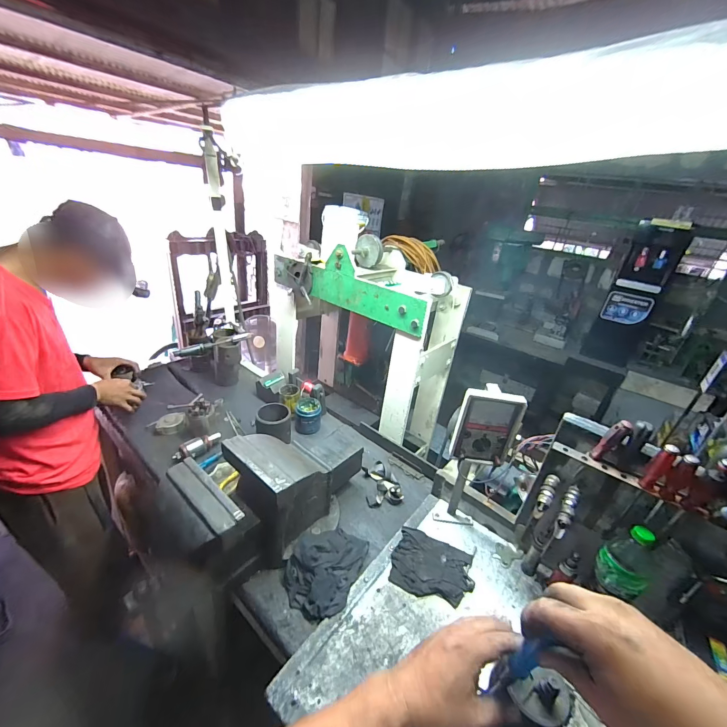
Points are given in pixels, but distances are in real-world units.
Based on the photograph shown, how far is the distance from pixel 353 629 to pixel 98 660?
100.6cm

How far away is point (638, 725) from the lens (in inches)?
9.32

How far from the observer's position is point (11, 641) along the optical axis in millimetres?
1219

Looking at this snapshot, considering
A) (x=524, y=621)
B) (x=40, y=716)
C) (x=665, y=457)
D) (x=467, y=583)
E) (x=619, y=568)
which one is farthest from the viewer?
(x=40, y=716)

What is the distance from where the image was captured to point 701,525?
59.5 cm

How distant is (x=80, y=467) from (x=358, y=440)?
2.853 ft

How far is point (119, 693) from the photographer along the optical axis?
1.042 m

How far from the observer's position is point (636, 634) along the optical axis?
25.3 cm

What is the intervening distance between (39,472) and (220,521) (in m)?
0.730

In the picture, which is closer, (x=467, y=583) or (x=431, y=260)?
(x=467, y=583)

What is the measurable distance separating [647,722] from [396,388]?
1.007 meters

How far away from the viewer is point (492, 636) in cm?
38.3

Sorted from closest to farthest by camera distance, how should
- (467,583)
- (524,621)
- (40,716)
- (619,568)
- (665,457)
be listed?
(524,621), (665,457), (619,568), (467,583), (40,716)

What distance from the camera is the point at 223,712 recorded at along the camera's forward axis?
3.493ft

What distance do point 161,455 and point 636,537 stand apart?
1253 mm

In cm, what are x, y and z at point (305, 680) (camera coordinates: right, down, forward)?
(-10.1, 55.7, 57.6)

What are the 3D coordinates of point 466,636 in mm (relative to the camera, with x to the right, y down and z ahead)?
(122, 323, 388)

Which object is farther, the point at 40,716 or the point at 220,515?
the point at 40,716

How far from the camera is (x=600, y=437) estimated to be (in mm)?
634

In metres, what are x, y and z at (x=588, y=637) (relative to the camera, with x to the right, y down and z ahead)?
(0.179, 0.218, 0.261)

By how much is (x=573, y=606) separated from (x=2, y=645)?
6.391 ft

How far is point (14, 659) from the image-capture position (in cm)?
119.5

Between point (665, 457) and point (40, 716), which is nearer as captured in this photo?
point (665, 457)
